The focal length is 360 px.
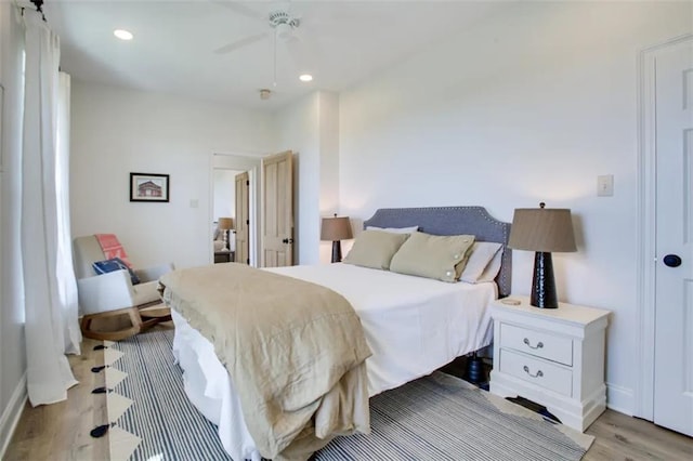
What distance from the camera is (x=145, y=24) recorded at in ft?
9.43

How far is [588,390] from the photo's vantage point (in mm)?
2018

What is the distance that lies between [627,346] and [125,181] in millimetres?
5027

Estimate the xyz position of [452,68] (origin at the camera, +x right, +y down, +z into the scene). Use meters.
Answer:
(0.90, -1.39, 3.12)

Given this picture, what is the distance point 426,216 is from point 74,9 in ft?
10.4

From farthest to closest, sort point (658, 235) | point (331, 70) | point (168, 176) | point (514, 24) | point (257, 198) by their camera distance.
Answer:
point (257, 198), point (168, 176), point (331, 70), point (514, 24), point (658, 235)

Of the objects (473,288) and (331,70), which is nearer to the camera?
(473,288)

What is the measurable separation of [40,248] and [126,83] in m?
2.75

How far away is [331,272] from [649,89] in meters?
2.32

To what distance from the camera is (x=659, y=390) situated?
1990mm

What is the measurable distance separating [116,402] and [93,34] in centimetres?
290

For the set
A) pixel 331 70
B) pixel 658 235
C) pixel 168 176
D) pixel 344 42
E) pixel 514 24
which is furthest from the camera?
pixel 168 176

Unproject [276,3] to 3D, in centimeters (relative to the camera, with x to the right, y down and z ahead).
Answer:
(-50, -163, 261)

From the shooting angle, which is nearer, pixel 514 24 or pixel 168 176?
pixel 514 24

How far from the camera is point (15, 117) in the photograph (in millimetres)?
2127

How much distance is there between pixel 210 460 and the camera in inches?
65.1

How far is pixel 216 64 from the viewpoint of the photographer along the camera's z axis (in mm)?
3648

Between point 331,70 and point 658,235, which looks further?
point 331,70

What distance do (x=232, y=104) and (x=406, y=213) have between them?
121 inches

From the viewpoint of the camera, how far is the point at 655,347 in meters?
2.01

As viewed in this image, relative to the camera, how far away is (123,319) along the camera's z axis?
3500 mm

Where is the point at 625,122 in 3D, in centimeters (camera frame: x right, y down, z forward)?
(162, -63, 212)

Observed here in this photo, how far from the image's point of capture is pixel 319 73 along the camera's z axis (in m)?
3.86
